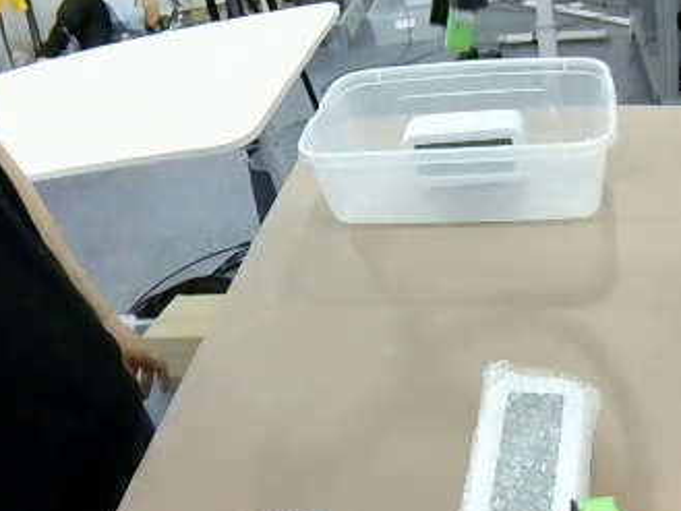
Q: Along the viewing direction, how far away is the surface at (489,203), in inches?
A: 30.0 inches
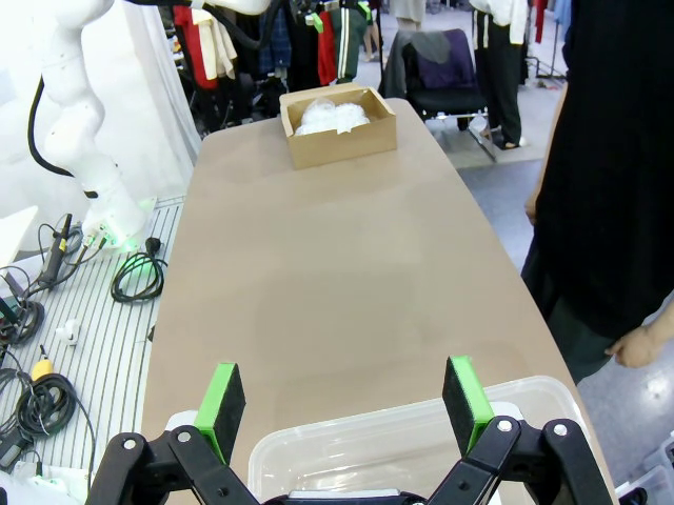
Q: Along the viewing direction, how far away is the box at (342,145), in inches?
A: 32.1 inches
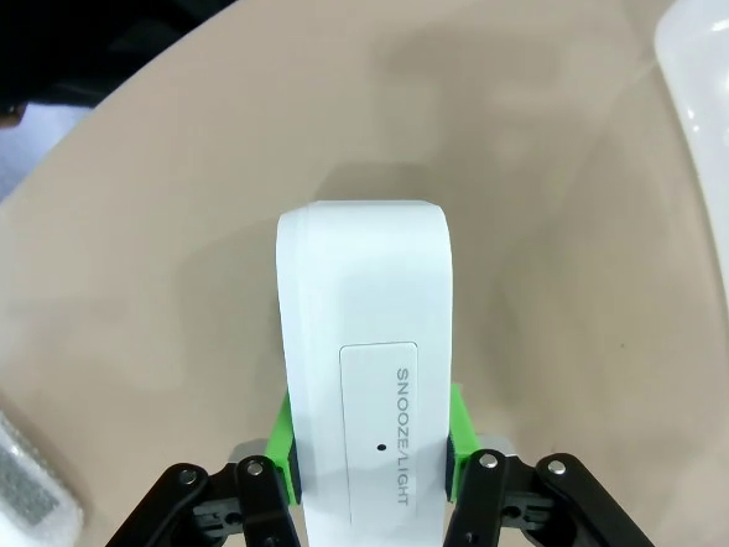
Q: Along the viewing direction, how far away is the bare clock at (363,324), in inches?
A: 4.3 inches
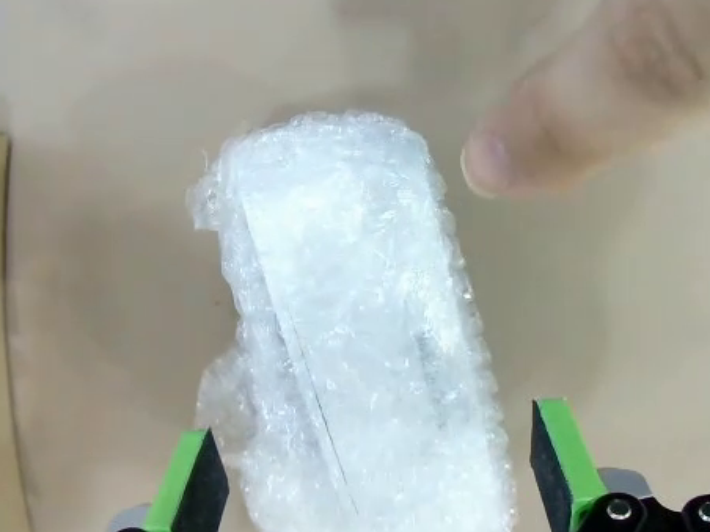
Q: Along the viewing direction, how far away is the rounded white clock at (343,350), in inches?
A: 5.6 inches
